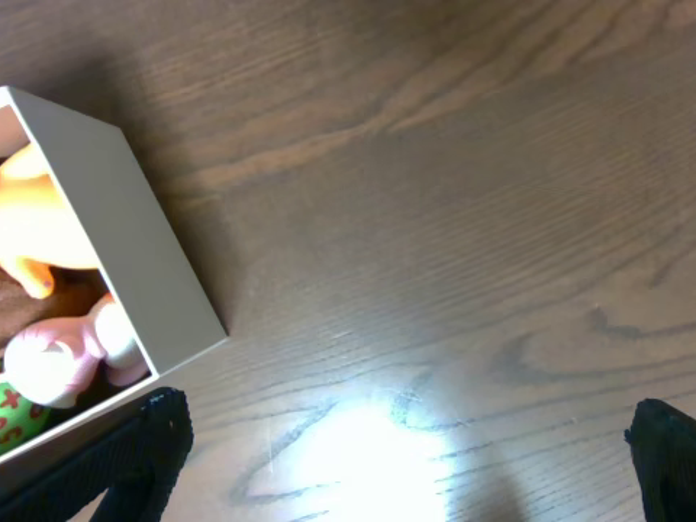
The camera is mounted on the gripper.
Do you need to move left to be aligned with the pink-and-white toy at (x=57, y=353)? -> Yes.
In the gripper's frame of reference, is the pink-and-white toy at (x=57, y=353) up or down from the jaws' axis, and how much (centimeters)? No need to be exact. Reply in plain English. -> It's 10 centimetres down.
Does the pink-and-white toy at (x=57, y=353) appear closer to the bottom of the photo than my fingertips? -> No.
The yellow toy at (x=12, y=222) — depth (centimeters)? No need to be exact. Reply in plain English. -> That's 29 centimetres.
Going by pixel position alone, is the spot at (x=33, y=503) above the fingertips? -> No.
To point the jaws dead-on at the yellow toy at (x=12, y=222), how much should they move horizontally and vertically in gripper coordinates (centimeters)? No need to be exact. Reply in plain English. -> The gripper should go 25 centimetres left and 3 centimetres down.
